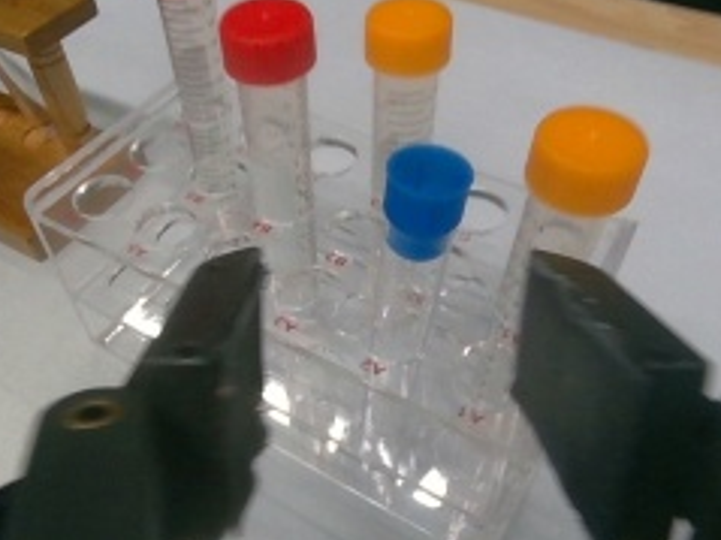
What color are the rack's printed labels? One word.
Red
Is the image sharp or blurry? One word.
Blurry
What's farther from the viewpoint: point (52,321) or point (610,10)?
It would be point (610,10).
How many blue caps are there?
There is one blue cap.
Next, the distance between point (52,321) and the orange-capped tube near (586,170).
Estimated: 20.5 cm.
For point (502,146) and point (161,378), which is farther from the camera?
Point (502,146) is more distant.
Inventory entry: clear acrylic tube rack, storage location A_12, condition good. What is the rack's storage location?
The rack's storage location is A_12.
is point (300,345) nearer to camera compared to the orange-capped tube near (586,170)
nope
